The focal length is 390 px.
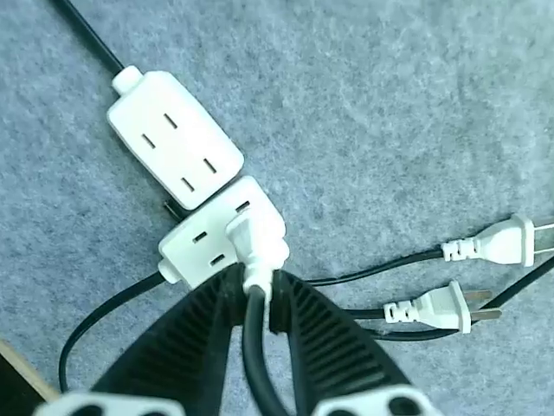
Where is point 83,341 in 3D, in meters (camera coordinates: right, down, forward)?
(-0.108, 0.070, 0.207)

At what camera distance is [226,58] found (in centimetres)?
15.7

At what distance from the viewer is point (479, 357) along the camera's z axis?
0.215 m

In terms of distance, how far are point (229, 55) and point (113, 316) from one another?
142 mm

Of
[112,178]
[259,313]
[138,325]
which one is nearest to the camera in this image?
[259,313]

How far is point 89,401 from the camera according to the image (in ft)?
0.235

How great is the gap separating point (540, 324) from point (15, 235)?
26.7cm

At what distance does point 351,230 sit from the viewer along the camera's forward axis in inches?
7.31

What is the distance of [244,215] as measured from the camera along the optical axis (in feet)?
0.510

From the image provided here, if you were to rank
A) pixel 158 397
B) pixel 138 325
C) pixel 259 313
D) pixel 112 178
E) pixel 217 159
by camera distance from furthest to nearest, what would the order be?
pixel 138 325, pixel 112 178, pixel 217 159, pixel 259 313, pixel 158 397

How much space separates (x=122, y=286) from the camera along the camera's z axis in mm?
195

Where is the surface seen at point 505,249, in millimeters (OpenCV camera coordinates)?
(100, 19, 180)

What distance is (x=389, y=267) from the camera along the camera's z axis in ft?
0.622

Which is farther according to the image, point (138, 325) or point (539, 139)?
point (138, 325)

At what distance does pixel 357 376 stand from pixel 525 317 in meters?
0.165

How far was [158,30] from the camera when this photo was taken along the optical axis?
0.153 m

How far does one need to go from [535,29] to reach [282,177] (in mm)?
118

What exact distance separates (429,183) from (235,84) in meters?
0.096

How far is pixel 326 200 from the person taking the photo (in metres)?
0.180

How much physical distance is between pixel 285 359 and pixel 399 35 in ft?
0.548

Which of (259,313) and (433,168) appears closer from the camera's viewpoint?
(259,313)

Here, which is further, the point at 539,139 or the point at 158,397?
the point at 539,139

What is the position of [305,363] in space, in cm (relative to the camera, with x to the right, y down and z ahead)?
(0.4, 3.5, 8.8)
